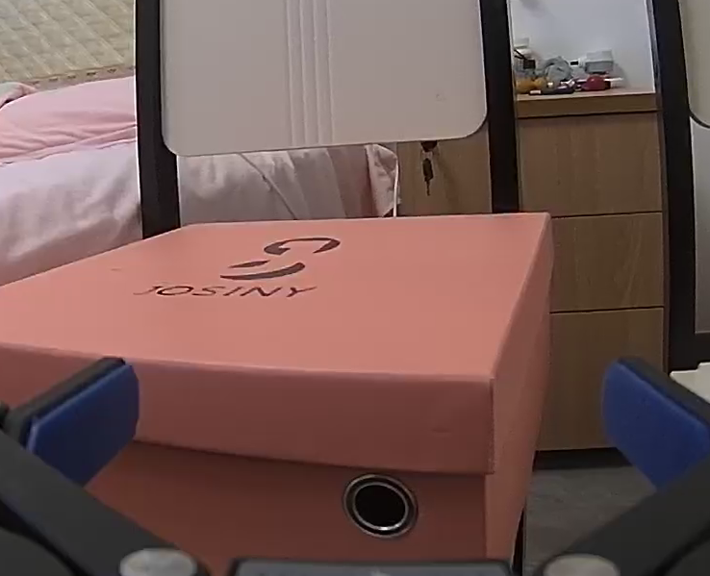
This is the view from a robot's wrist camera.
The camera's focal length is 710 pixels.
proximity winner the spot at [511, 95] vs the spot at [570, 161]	the spot at [511, 95]
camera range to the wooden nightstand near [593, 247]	39.4 in
